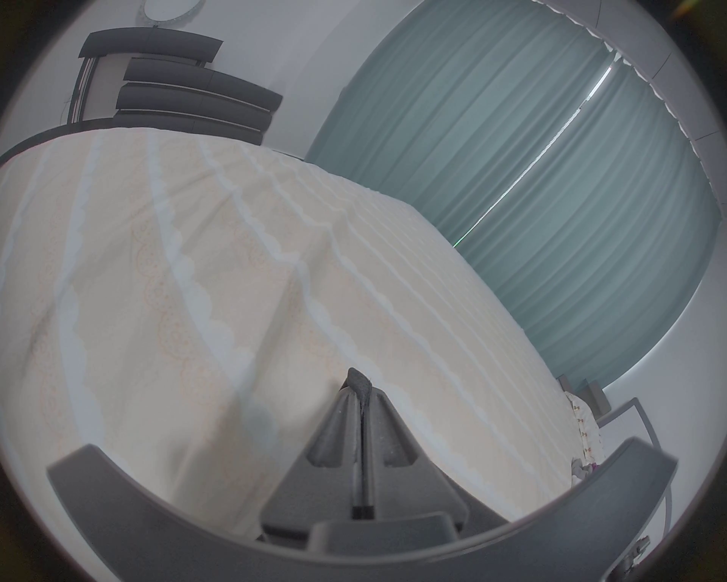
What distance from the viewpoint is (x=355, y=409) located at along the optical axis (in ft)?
0.244

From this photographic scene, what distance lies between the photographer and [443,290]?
14.15 inches

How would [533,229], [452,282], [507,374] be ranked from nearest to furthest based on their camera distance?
[507,374]
[452,282]
[533,229]

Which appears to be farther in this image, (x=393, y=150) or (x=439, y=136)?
(x=393, y=150)

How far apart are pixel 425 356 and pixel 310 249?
0.158 meters

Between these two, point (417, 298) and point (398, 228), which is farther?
point (398, 228)

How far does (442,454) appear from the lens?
0.118 metres

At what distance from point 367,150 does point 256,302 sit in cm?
178.1

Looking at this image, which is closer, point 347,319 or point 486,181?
point 347,319

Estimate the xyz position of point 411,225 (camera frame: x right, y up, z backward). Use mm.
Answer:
(151, 208, -596)

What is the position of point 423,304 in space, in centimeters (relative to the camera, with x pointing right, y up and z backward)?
(8.3, -1.9, -26.3)

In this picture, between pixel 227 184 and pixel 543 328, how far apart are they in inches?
67.12

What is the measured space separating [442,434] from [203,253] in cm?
22.7

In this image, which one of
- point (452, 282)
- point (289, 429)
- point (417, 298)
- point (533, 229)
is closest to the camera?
point (289, 429)

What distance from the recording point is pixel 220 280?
0.109 meters

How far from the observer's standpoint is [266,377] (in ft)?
0.301

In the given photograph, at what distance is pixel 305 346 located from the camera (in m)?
0.120

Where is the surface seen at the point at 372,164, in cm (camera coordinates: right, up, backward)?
(6.9, 105.0, -145.9)

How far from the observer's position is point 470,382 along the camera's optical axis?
20.7 cm

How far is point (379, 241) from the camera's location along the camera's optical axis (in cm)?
31.9

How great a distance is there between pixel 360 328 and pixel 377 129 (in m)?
1.804

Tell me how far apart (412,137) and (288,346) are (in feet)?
5.492

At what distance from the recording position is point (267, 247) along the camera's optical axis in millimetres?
154
